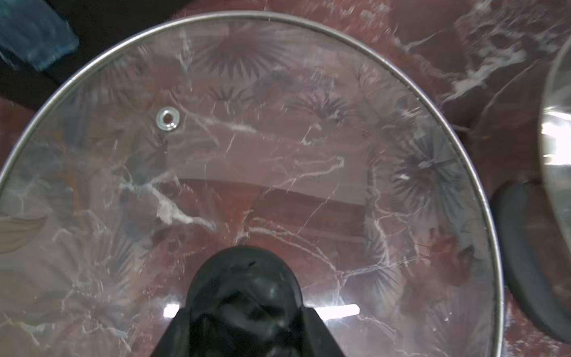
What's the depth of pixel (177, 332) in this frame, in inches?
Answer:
2.9 in or so.
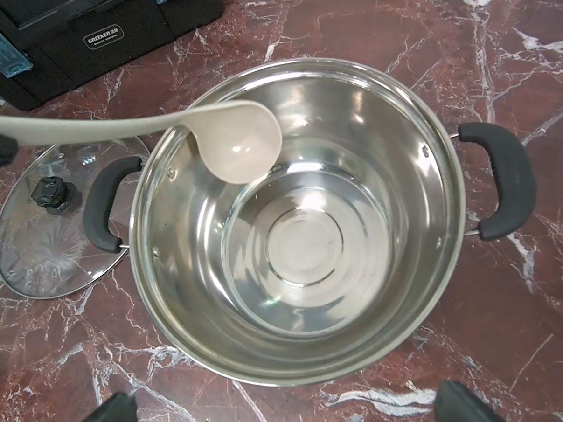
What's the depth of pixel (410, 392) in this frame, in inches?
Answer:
10.8 in or so.
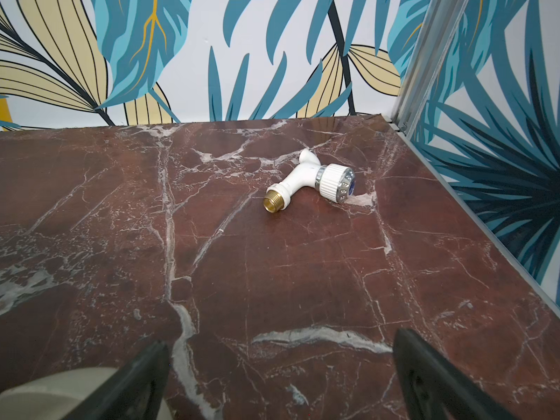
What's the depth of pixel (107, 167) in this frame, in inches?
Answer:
12.1 in or so.
